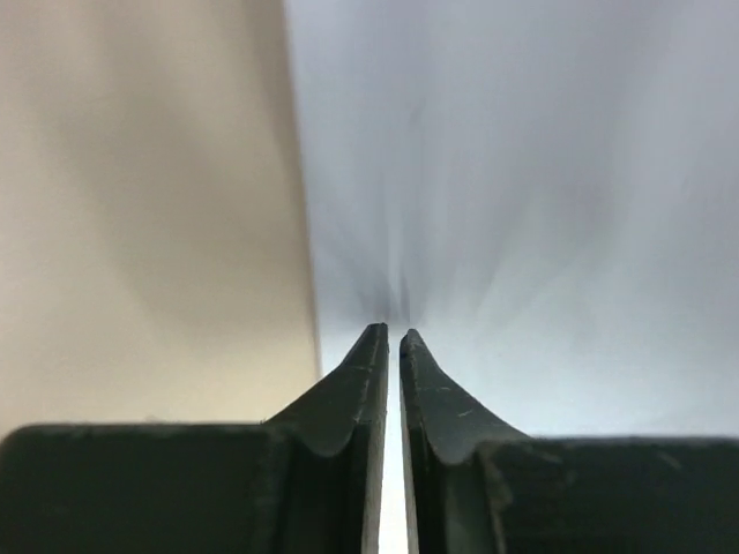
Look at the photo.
- Range to the spot at (491, 284)? In millimetres, please. Roughly is fine. Spell it out.
- one hundred fifty-five millimetres
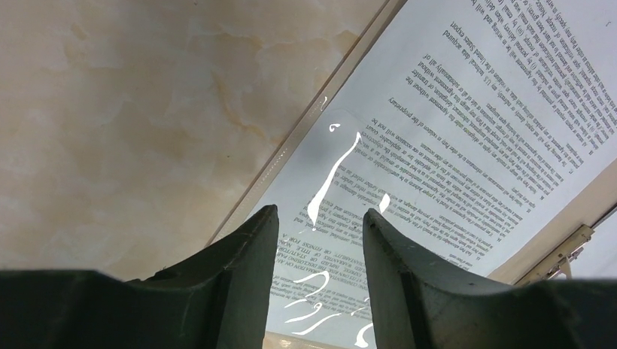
- Range to the spot at (284, 232)? In millimetres, please. Roughly is fine. Spell it out.
- one hundred eighty-five millimetres
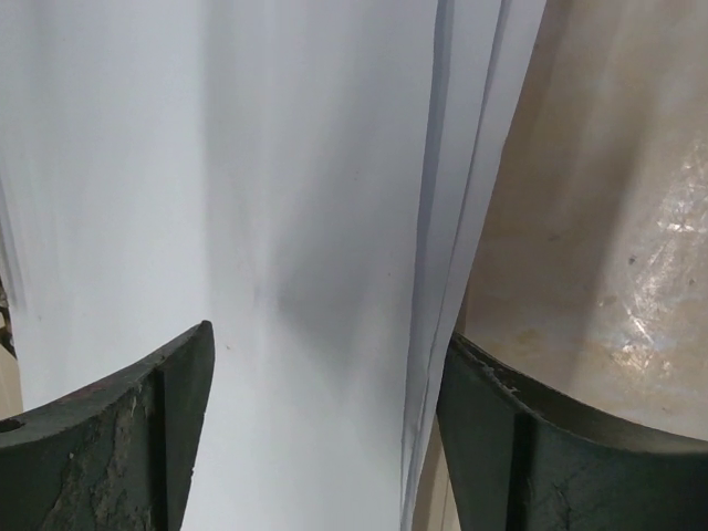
- Range to the spot at (252, 207)? In millimetres, please. Roughly is fine. Spell it out.
- one hundred sixty-three millimetres
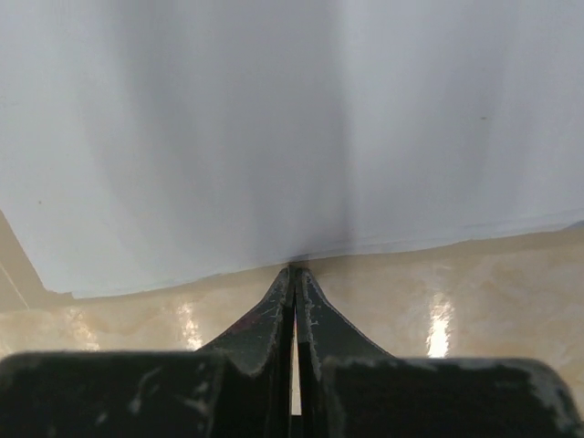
- Range to the spot at (379, 329)? In millimetres, please. Roughly is fine. Spell it out.
- one hundred seventy millimetres
